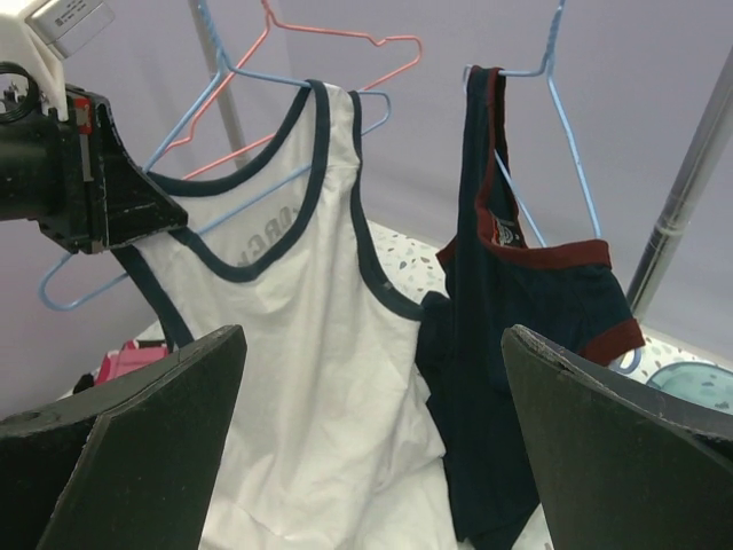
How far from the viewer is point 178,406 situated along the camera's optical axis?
0.10 meters

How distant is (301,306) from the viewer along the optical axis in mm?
474

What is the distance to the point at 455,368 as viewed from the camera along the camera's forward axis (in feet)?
2.00

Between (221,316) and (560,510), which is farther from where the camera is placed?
(221,316)

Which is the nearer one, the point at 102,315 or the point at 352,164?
the point at 352,164

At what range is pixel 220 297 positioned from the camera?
1.389 feet

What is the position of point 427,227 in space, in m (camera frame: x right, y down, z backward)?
(0.105, -0.110, -0.913)

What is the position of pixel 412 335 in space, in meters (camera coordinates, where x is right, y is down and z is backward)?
(0.045, 0.064, -0.546)

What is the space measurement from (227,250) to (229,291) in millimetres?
39

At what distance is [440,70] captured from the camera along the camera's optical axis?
690 mm

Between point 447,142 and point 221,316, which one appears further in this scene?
point 447,142

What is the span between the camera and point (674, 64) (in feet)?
1.66

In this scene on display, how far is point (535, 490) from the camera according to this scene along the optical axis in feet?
1.63

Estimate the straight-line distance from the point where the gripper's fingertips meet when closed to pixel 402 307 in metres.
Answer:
0.38

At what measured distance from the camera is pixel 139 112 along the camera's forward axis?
26.46 inches

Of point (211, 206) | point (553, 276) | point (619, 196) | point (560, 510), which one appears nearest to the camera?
point (560, 510)

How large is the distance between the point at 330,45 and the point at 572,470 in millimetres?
834

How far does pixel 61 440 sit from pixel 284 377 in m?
0.44

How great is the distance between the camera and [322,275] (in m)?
0.47

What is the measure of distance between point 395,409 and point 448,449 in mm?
96

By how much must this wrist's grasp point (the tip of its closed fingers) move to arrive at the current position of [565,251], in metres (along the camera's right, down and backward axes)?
(0.135, -0.039, -0.168)

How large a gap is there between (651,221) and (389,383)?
43.5cm

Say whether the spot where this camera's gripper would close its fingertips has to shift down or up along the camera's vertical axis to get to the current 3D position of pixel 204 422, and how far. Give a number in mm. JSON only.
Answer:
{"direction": "down", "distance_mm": 18}

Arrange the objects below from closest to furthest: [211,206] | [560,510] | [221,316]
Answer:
[560,510] < [211,206] < [221,316]

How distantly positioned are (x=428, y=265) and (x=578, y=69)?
401 mm

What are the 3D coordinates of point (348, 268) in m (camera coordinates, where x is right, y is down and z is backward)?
(-0.030, -0.015, -0.503)

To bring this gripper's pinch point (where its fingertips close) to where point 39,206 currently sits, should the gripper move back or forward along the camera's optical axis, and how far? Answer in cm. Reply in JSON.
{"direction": "forward", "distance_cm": 11.5}
